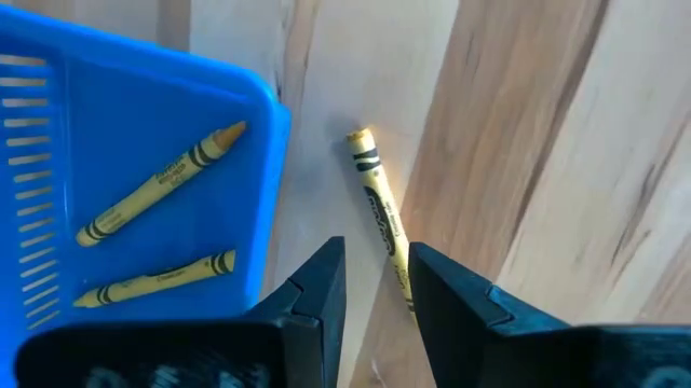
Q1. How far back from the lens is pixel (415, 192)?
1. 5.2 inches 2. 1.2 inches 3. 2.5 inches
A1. 1

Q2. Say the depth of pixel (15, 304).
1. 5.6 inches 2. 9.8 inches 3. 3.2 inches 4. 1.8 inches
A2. 1

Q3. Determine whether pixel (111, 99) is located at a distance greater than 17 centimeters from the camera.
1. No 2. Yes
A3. 1

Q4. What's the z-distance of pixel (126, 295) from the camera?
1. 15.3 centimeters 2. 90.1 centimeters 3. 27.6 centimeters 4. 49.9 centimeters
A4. 1

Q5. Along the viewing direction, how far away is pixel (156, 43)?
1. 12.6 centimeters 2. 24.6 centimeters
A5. 1

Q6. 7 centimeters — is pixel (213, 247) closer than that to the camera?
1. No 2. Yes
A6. 1

